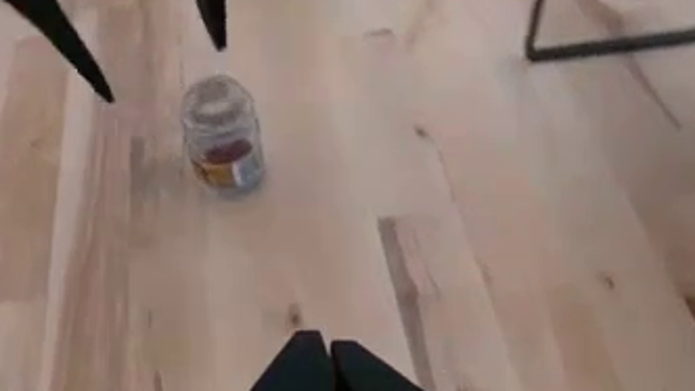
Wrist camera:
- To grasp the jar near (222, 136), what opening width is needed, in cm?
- Approximately 4.0 cm.
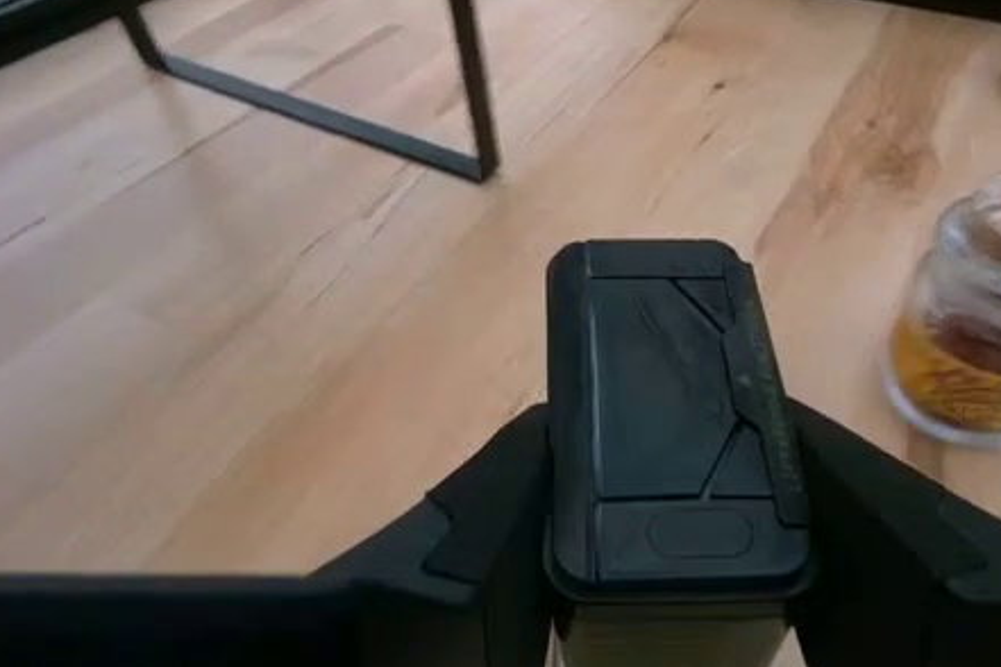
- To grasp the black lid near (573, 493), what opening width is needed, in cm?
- Approximately 2.9 cm.
